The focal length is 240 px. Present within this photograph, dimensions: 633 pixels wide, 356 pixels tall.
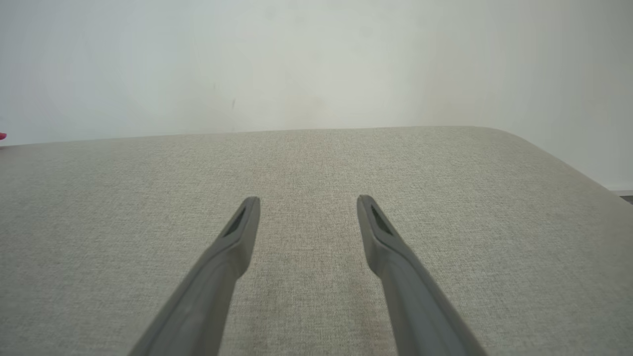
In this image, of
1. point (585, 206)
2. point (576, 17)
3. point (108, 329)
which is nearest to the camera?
point (108, 329)

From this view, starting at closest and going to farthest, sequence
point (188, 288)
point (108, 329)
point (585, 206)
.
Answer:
point (188, 288)
point (108, 329)
point (585, 206)

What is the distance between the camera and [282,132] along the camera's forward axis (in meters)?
0.36

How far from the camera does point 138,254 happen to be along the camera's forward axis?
16.6 cm

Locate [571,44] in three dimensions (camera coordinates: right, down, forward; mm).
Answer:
(532, -319, 467)

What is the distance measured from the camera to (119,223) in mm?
190

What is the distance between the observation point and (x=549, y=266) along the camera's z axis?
158 mm

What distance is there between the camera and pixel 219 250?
81 millimetres

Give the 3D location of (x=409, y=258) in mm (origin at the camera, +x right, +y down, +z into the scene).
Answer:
(30, 20, 77)

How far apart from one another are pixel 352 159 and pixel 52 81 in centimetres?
67.4

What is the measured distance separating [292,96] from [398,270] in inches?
20.10

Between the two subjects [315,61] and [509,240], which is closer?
[509,240]

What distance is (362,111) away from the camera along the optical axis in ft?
1.77

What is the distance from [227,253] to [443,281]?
0.436 ft

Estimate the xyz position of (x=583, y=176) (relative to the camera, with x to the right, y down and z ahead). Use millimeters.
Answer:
(308, -24, 264)

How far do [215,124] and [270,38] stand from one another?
0.714ft

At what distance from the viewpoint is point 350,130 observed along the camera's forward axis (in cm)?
37.1

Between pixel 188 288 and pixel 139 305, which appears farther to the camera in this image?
pixel 139 305

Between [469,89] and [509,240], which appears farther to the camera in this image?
[469,89]

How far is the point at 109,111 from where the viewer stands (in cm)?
52.3

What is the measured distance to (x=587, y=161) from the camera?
24.29 inches

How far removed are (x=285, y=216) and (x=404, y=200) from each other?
0.10 m

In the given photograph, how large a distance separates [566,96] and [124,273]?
0.84 m
